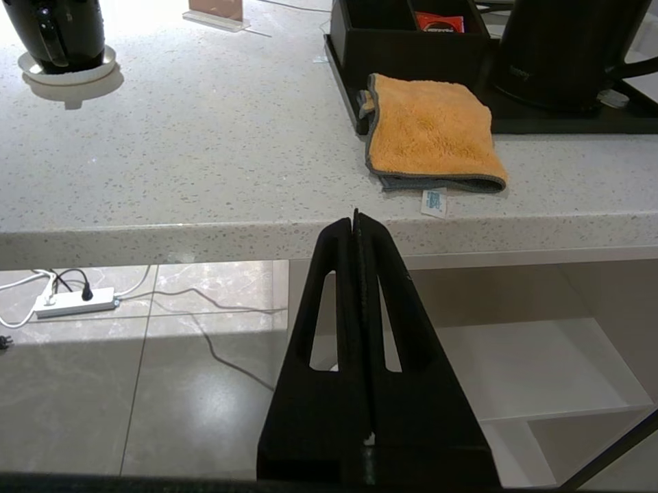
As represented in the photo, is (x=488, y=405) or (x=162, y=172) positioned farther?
(x=488, y=405)

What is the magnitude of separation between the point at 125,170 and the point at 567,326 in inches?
28.21

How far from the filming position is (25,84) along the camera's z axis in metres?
0.451

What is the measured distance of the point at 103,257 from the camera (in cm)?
32.8

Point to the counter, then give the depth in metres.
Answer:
(150, 172), 0.358 metres

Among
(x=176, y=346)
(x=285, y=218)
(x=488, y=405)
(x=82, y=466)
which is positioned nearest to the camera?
(x=285, y=218)

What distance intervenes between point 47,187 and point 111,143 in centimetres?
7.0

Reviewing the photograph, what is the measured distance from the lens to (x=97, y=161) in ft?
1.187

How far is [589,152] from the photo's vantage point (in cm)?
42.0

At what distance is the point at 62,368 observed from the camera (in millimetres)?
1160

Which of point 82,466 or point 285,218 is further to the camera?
point 82,466

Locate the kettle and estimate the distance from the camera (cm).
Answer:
[563,47], 45.3 cm

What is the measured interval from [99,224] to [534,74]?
45.3cm

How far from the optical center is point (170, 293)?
4.420 ft

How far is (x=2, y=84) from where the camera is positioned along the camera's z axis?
1.468ft

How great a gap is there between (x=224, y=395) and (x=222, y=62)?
0.900 metres

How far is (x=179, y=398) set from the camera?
1134 millimetres

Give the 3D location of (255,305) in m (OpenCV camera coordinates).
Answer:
(-0.233, 0.182, 1.339)

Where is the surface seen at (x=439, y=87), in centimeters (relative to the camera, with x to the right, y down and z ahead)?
(10.3, -15.2, 42.1)
